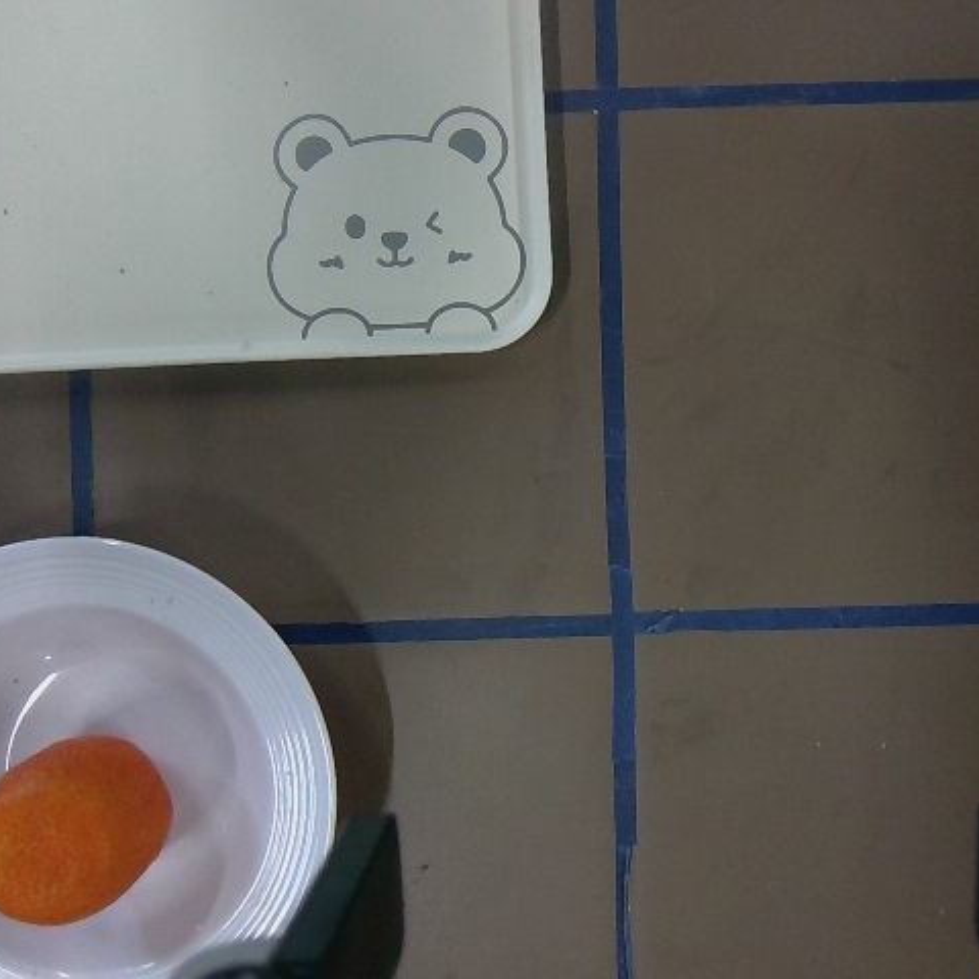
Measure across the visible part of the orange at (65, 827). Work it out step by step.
Real span: about 6.8 cm
Edge pixels: (9, 771), (127, 889)
Span in the image = sqrt((127 - 9)^2 + (889 - 771)^2) = 167 px
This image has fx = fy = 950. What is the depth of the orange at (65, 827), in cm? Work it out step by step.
Depth = focal length * real span / span in the image = 950 * 6.8 / 167 = 38.7 cm
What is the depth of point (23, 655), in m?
0.421
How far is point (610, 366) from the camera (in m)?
0.434
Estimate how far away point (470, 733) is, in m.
0.439
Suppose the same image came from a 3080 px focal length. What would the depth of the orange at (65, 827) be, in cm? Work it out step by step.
Depth = focal length * real span / span in the image = 3080 * 6.8 / 167 = 125.4 cm
